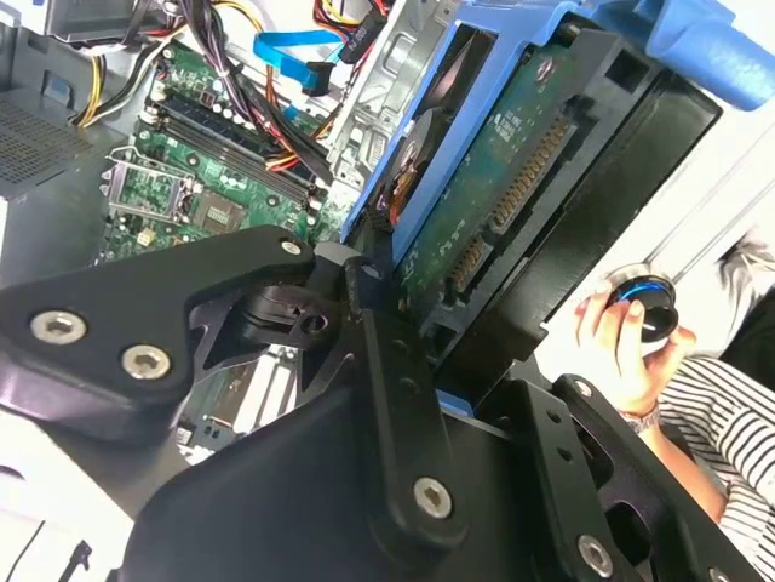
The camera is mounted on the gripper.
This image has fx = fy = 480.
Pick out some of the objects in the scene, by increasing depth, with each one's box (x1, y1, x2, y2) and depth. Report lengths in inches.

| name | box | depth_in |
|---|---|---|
| green motherboard | [397, 46, 574, 308] | 3.9 |
| green motherboard | [103, 45, 354, 261] | 17.1 |
| metal wristwatch | [621, 403, 660, 434] | 19.6 |

